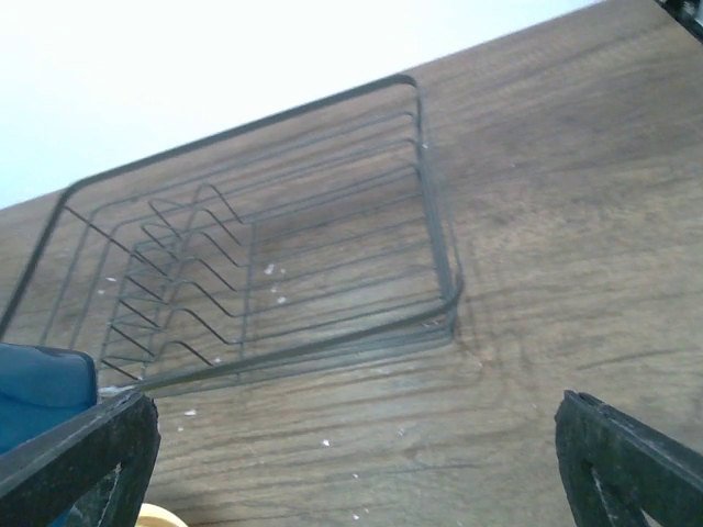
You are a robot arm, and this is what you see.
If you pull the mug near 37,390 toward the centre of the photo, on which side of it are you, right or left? right
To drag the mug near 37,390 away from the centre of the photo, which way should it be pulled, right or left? left
